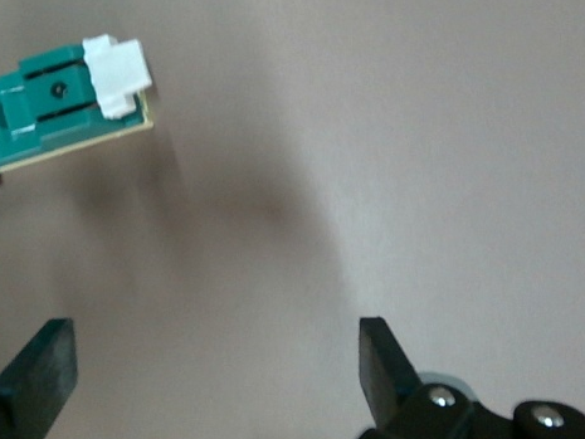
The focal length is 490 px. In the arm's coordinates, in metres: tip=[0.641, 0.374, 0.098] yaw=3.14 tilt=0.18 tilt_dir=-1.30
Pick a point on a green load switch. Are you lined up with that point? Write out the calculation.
Green load switch: at (30, 115)
Spot straight below the gripper: (236, 275)
Error right in the image: about -0.100 m
Error up in the image: about 0.088 m
Image right, in the arm's axes = (cos(yaw), sin(yaw)) = (cos(3.14), sin(3.14)) = (-1.000, 0.002)
Image up, in the arm's axes = (-sin(yaw), cos(yaw)) = (-0.002, -1.000)
Move = error right * image right + error up * image up = -0.100 * (-1.000, 0.002) + 0.088 * (-0.002, -1.000) = (0.100, -0.088) m
New position = tip + move = (0.641, 0.374) + (0.100, -0.088) = (0.741, 0.286) m
Distance to move = sqrt(0.100^2 + (-0.088)^2) = 0.133 m
Lined up (within 0.02 m)? 0.133 >= 0.02, so no
